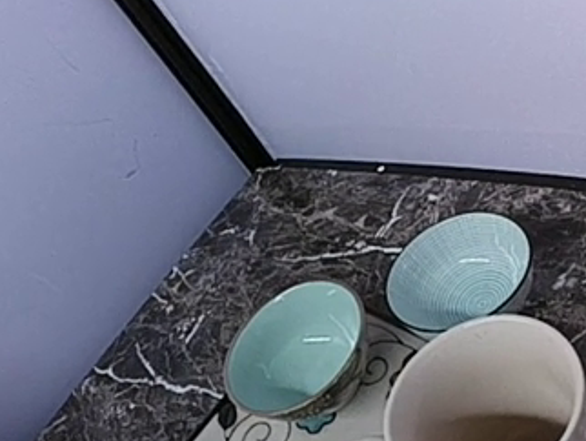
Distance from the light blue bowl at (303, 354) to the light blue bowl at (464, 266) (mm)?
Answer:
144 millimeters
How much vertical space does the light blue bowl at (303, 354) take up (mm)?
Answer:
71 millimeters
